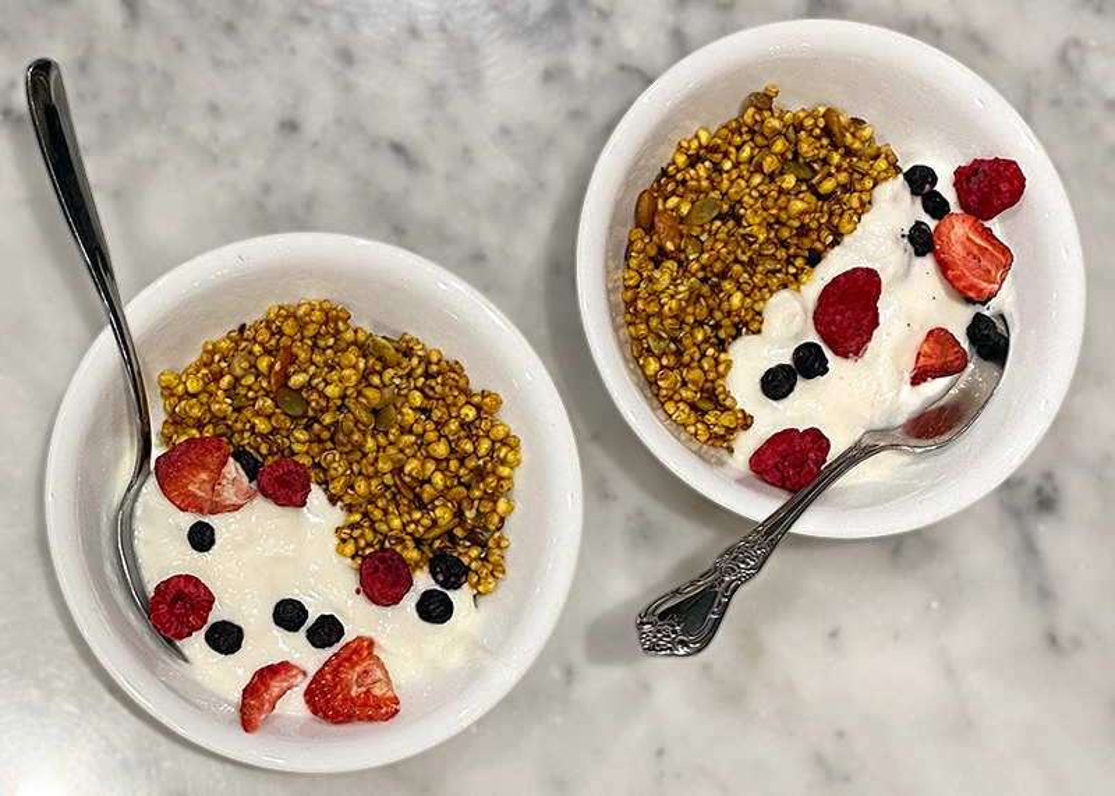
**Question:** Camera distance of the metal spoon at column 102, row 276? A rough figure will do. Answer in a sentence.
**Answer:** The camera's distance to the metal spoon at column 102, row 276 comes out to 486 millimeters.

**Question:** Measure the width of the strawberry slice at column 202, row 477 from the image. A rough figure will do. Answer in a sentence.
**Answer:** The real-world width of the strawberry slice at column 202, row 477 is close to 22 millimeters.

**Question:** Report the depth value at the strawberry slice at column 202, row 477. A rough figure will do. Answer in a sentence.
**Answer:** The distance from the camera to the strawberry slice at column 202, row 477 is 504 millimeters.

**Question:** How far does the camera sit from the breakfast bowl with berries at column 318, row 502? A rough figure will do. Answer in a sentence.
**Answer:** The breakfast bowl with berries at column 318, row 502 lies at roughly 519 millimeters from the camera.

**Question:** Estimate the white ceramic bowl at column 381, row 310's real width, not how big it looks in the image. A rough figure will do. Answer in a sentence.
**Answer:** The white ceramic bowl at column 381, row 310 measures 149 millimeters across.

